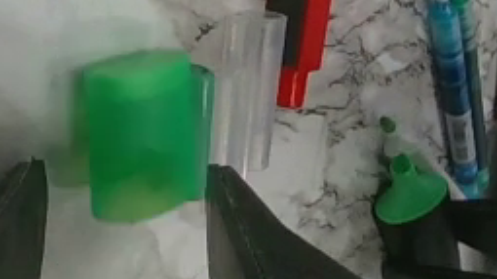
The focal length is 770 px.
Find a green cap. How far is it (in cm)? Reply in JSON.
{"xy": [414, 194], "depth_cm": 26.9}
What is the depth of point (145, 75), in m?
0.15
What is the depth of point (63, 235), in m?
0.16
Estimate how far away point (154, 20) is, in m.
0.17
